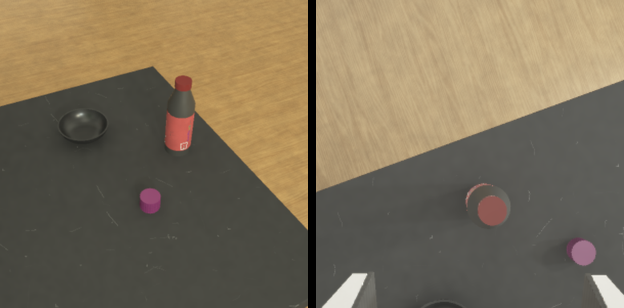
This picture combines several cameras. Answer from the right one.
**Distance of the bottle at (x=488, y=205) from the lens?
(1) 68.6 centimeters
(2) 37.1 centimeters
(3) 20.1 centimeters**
2

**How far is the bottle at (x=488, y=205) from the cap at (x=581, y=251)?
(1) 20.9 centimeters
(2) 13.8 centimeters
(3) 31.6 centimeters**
1

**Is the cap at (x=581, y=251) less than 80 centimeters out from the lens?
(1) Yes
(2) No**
1

